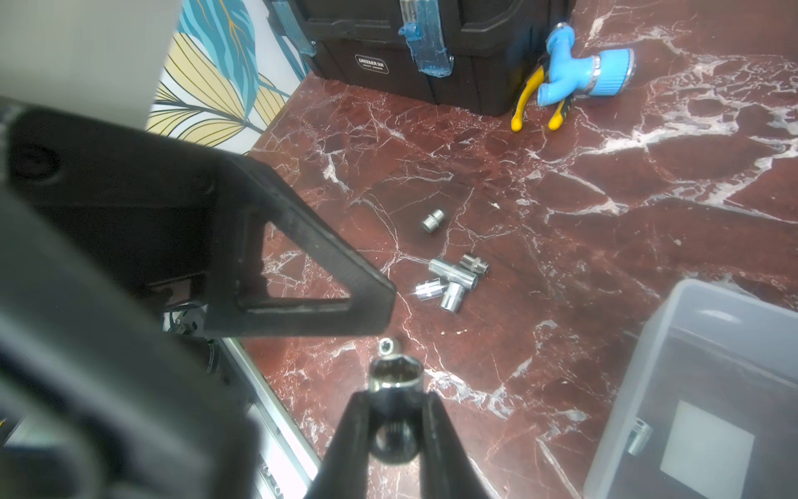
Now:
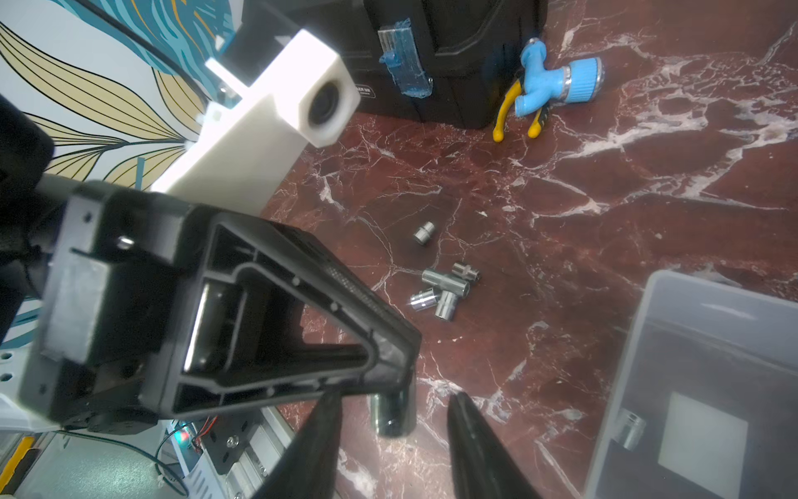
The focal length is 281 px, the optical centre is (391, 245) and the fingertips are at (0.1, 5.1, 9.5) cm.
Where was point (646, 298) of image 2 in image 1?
[671, 307]
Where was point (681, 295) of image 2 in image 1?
[704, 305]
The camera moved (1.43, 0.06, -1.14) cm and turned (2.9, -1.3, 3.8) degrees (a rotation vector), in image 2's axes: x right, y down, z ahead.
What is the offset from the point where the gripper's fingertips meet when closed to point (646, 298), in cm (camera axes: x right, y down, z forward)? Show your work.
Match in image 1: (671, 307)
Lens distortion: small
With the camera's turn undone = (671, 307) rotated by (-2.9, 1.3, -3.8) degrees = (691, 304)
Parallax in x = 691 - 646 = 45 px
Pixels from centre = 691 - 391 = 300 px
Depth = (focal length * move right - pixels from centre * move ahead) / parallax = (281 * 1.43 - 300 * (-1.14)) / 45 = (401.83 - (-342)) / 45 = 743.83 / 45 = 16.5 cm
Right of the camera ~ 15.1 cm
Down from the camera ~ 2.9 cm
Offset = (right, down, depth) - fingertips = (15.1, 2.9, 16.5) - (0.1, 5.1, 9.5) = (15.0, -2.2, 7.0) cm
Is that point where the fingertips would close? no
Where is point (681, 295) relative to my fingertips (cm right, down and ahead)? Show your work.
Match in image 1: (704, 305)
Lens distortion: small
With the camera's turn undone = (704, 305) rotated by (-2.9, 1.3, -3.8) degrees = (726, 300)
Parallax in x = 726 - 681 = 45 px
Pixels from centre = 726 - 391 = 335 px
Depth = (focal length * move right - pixels from centre * move ahead) / parallax = (281 * 1.43 - 335 * (-1.14)) / 45 = (401.83 - (-381.9)) / 45 = 783.73 / 45 = 17.4 cm
Right of the camera ~ 18.1 cm
Down from the camera ~ 2.9 cm
Offset = (right, down, depth) - fingertips = (18.1, 2.9, 17.4) - (0.1, 5.1, 9.5) = (18.0, -2.2, 7.9) cm
Is that point where the fingertips would close? no
